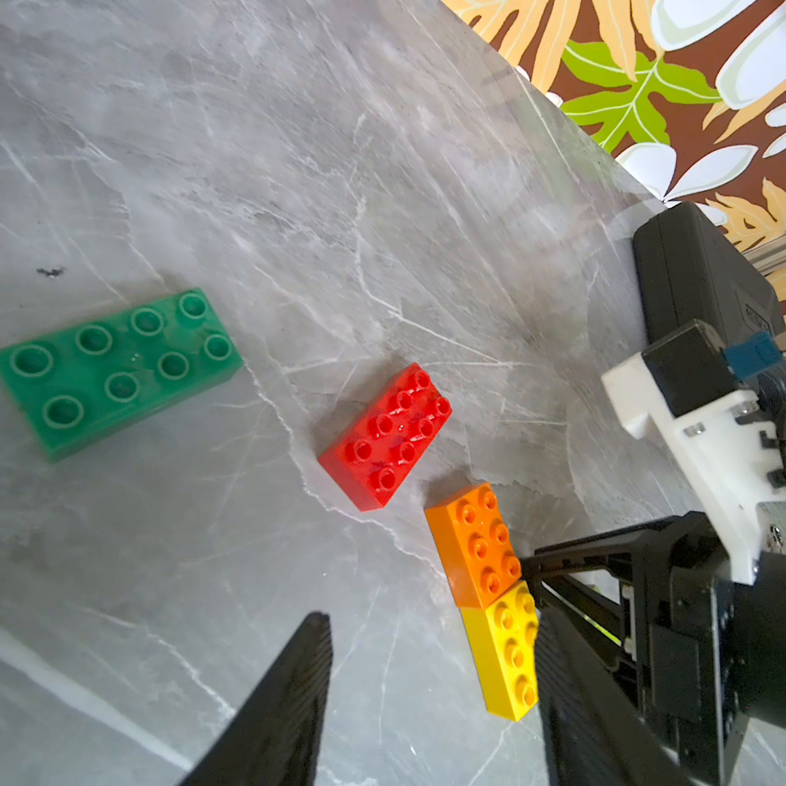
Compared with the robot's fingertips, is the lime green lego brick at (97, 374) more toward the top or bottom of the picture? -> top
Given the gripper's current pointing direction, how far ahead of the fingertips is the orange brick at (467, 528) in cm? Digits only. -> 10.0
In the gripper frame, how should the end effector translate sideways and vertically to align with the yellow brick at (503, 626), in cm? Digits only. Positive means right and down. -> 3.3, 9.8
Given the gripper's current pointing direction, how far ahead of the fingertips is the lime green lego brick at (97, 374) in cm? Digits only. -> 6.4
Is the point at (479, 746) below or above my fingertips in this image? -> below
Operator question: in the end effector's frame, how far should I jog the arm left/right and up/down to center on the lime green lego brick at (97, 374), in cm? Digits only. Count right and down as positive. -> -10.6, -2.9
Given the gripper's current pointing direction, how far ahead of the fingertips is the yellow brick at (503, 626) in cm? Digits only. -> 7.5
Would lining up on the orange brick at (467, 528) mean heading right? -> yes
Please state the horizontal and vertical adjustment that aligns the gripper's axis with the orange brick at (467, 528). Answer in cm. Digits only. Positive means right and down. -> 1.7, 6.5
